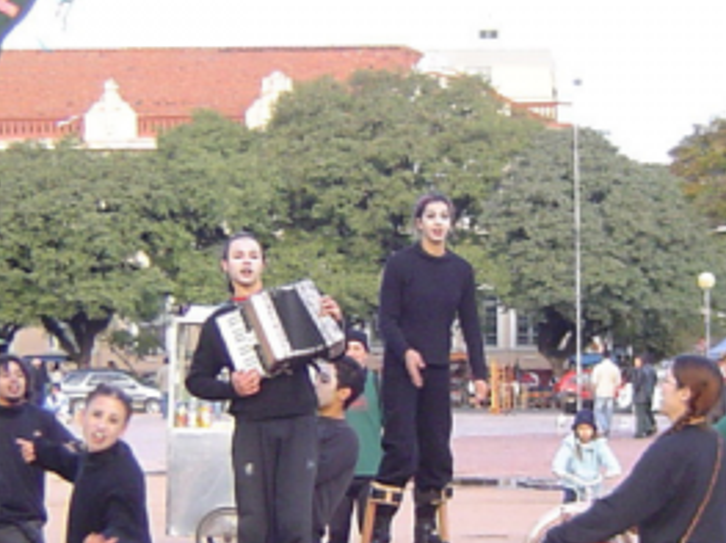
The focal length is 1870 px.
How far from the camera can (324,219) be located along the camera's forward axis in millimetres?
70773

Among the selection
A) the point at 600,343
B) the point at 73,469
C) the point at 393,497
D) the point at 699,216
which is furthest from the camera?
the point at 699,216

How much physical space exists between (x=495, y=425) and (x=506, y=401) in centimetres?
1514

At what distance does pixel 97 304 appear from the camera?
67.4 m

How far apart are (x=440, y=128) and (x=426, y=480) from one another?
61840 mm

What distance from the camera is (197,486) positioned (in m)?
16.0

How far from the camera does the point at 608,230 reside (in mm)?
65343

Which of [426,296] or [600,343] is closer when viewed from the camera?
[426,296]

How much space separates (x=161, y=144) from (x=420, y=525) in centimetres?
6344

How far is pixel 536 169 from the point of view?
219ft

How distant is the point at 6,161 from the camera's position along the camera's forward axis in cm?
6941

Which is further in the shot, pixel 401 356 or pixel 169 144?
pixel 169 144

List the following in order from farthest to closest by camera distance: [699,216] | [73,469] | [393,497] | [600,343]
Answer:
[699,216] > [600,343] > [393,497] > [73,469]

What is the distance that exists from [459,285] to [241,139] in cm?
6512

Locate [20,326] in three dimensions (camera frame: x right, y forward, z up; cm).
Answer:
(-1245, 6887, -204)

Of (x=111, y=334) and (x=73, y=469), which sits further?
(x=111, y=334)

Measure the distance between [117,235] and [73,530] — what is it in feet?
200

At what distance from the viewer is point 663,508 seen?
6829 millimetres

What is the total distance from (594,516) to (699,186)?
56471 millimetres

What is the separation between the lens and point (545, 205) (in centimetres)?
6608

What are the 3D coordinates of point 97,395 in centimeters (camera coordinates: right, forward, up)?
(-104, 741, -49)

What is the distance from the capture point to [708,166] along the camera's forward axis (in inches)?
2277

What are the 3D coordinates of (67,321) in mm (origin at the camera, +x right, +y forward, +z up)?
(-10860, 69543, -1856)
